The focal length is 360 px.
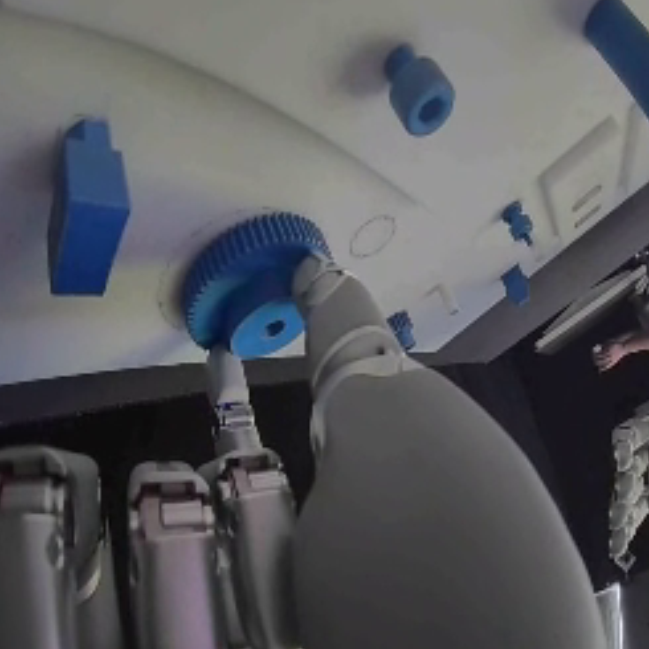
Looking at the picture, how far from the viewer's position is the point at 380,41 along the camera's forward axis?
76 mm

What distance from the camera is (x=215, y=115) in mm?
84

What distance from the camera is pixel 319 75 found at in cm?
7.7

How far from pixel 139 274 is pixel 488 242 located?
20.2 centimetres

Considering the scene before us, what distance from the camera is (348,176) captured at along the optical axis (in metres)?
0.123

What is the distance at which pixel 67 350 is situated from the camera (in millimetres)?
117

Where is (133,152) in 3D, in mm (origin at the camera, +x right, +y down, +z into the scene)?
(-46, -36, 79)

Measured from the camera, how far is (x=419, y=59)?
2.95 inches

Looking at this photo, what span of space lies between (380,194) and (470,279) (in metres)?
0.153

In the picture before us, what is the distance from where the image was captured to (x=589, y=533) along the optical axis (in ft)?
6.425

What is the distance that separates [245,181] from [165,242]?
0.095ft

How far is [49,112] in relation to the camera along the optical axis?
6.0cm

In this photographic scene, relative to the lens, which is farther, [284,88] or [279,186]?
[279,186]

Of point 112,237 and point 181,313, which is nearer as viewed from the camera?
point 112,237

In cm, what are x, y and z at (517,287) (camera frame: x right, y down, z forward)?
(16.0, -3.1, 27.7)

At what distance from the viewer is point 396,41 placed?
78mm

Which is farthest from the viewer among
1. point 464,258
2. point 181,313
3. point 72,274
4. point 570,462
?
point 570,462

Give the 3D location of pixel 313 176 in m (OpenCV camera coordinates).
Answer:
(-0.003, -0.039, 0.117)

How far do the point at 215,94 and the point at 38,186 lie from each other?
4.6 centimetres

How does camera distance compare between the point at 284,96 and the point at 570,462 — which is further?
the point at 570,462

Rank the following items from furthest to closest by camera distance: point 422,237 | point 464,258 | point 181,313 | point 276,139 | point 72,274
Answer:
point 464,258
point 422,237
point 181,313
point 276,139
point 72,274

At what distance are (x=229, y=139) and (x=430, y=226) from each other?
114 mm
